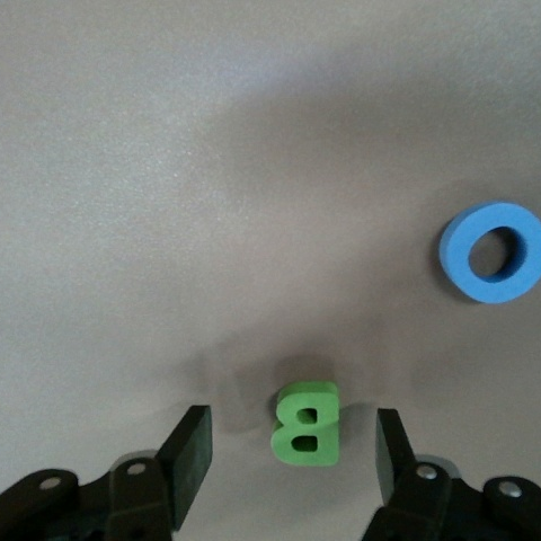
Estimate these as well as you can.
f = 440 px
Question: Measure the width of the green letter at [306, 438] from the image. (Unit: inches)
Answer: 0.9 in

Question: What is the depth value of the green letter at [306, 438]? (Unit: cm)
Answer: 16.6 cm

